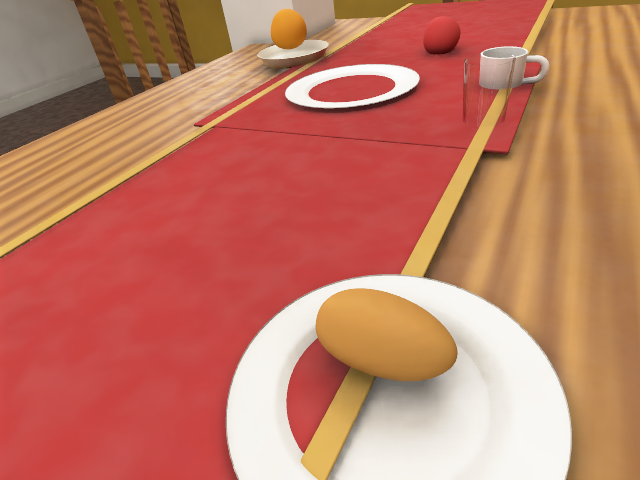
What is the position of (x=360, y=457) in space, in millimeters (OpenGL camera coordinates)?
(25, -133, -259)

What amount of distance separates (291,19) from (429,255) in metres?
0.815

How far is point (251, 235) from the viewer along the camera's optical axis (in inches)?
18.28

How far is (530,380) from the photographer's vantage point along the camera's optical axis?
276 millimetres

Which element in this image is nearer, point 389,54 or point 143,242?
point 143,242

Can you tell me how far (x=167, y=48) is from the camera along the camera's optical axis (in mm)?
4206

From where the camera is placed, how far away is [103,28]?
1.501 m

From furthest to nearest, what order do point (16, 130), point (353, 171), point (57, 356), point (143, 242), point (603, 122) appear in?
point (16, 130) > point (603, 122) > point (353, 171) > point (143, 242) > point (57, 356)

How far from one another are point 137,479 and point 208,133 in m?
0.583

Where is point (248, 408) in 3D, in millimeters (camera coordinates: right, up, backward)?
(-48, -114, -286)

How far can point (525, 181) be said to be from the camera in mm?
496

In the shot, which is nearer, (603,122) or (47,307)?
(47,307)

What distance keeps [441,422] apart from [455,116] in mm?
505

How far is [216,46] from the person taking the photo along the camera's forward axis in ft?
12.856

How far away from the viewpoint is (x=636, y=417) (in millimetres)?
262

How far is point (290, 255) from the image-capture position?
42.6cm

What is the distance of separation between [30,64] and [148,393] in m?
5.009

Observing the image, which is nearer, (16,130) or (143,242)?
(143,242)

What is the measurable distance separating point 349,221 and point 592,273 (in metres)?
0.230

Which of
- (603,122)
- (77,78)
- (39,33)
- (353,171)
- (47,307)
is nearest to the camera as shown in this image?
(47,307)

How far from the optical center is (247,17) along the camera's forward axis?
1315 millimetres

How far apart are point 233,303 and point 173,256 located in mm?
113

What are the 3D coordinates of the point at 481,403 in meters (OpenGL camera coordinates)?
(0.106, -0.107, -0.277)
